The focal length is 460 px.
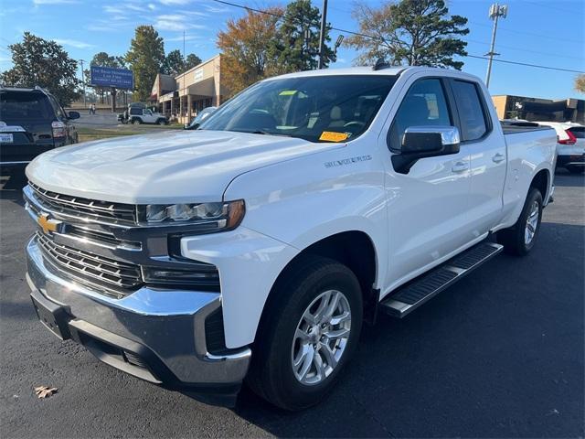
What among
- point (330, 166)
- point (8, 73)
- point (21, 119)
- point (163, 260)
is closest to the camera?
point (163, 260)

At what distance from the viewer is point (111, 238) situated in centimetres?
215

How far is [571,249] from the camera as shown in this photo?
20.4 feet

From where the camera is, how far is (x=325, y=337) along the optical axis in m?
2.70

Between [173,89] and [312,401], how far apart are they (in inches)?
2822

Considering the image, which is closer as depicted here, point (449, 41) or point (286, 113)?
point (286, 113)

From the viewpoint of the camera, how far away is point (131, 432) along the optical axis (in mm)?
2445

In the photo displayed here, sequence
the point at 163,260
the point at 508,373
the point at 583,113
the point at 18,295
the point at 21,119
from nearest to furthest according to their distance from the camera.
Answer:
1. the point at 163,260
2. the point at 508,373
3. the point at 18,295
4. the point at 21,119
5. the point at 583,113

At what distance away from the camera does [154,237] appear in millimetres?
2029

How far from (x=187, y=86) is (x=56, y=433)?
52845 millimetres

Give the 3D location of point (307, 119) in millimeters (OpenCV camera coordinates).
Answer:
(108, -715, 3279)

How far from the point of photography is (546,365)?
3244mm

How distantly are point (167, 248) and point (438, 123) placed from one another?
8.49 ft

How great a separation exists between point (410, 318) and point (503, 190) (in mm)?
1758

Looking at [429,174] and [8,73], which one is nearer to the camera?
[429,174]

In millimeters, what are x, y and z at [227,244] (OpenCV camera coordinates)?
(-289, 111, 2029)

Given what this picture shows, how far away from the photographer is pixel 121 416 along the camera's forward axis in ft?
8.43

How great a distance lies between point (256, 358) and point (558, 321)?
3.00 m

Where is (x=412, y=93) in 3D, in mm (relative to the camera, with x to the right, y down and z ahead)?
(888, -929, 3391)

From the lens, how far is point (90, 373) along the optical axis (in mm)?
2979

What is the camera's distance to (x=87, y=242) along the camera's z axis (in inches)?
88.3

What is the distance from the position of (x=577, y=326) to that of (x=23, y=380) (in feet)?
13.9

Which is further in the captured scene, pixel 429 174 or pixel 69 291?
pixel 429 174
